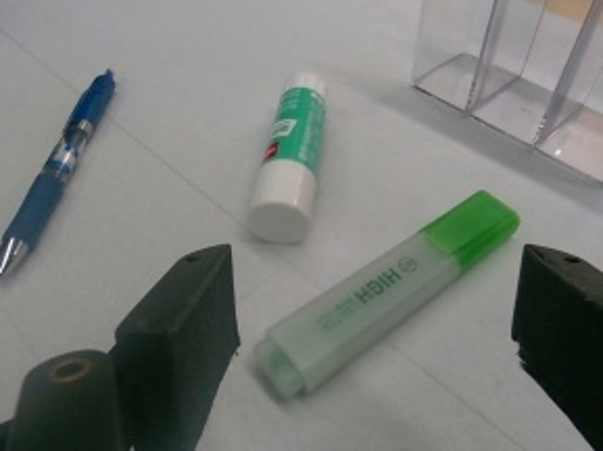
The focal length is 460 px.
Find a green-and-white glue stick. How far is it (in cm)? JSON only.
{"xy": [291, 157], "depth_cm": 19.2}
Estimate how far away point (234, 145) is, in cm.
23.8
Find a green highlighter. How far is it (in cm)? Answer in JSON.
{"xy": [389, 289], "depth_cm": 16.4}
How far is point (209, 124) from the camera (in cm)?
25.0
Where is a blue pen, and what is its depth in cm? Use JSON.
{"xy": [55, 168], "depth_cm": 21.1}
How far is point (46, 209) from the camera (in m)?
0.198
